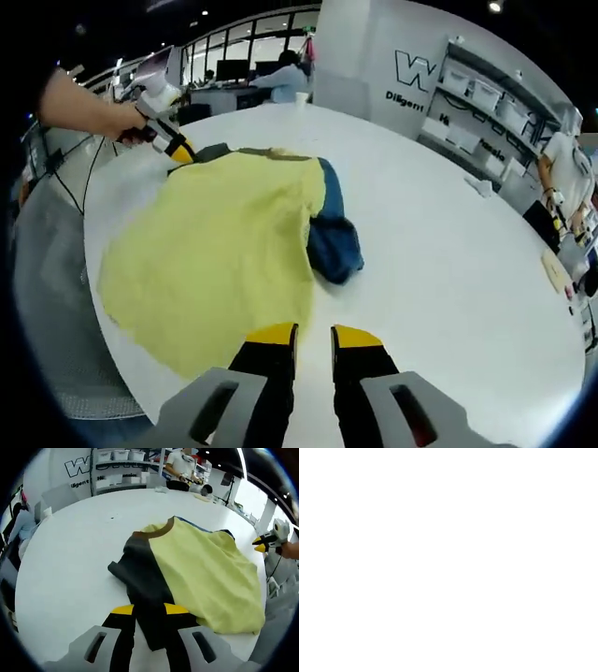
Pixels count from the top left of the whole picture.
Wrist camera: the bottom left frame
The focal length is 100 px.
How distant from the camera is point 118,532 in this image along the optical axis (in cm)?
25.1

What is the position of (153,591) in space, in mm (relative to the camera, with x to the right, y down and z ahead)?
(3, 42, 125)

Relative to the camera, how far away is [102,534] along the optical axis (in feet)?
0.79

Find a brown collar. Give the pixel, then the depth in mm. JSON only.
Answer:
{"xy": [161, 530], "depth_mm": 229}

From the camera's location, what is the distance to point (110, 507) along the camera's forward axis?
382mm

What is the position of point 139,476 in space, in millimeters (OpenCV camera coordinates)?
(-287, -1933, 1676)

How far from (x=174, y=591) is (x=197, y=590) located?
1.52 inches

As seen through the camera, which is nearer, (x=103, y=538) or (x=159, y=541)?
(x=159, y=541)

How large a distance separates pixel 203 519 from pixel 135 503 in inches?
13.53

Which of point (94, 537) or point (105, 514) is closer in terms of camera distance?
point (94, 537)

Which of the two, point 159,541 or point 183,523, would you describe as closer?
point 159,541

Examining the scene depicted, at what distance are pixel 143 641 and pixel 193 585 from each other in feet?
0.37

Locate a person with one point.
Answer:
[182, 464]

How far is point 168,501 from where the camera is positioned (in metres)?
0.53

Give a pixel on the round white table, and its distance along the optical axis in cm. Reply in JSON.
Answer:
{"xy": [70, 564], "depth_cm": 16.5}

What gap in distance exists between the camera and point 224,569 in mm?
167

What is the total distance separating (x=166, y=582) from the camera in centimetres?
14.1

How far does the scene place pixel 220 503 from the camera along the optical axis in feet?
4.09

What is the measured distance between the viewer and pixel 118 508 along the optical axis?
0.37 metres

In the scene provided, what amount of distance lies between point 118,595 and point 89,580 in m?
0.06
